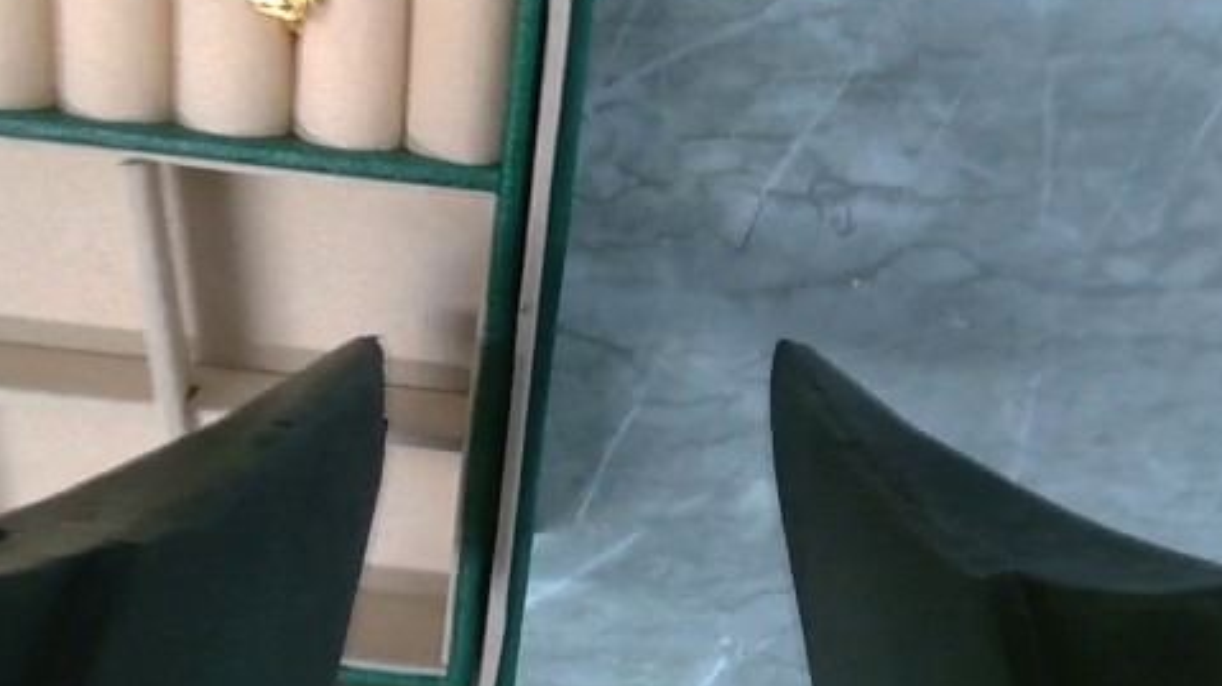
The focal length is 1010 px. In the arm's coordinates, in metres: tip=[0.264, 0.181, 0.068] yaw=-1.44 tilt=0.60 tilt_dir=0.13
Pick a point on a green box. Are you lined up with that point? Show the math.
Green box: at (534, 184)
Going straight down, the gripper lands at: (589, 253)
Error right in the image: about -0.004 m
Error up in the image: about 0.029 m
Image right, in the arm's axes = (cos(yaw), sin(yaw)) = (cos(-1.44), sin(-1.44)) = (0.130, -0.991)
Image up, in the arm's axes = (-sin(yaw), cos(yaw)) = (0.991, 0.130)
Move = error right * image right + error up * image up = -0.004 * (0.130, -0.991) + 0.029 * (0.991, 0.130) = (0.028, 0.008) m
Target = tip + move = (0.264, 0.181) + (0.028, 0.008) = (0.292, 0.189) m
Distance to move = sqrt(0.028^2 + 0.008^2) = 0.029 m
Lined up (within 0.02 m)? 0.029 >= 0.02, so no
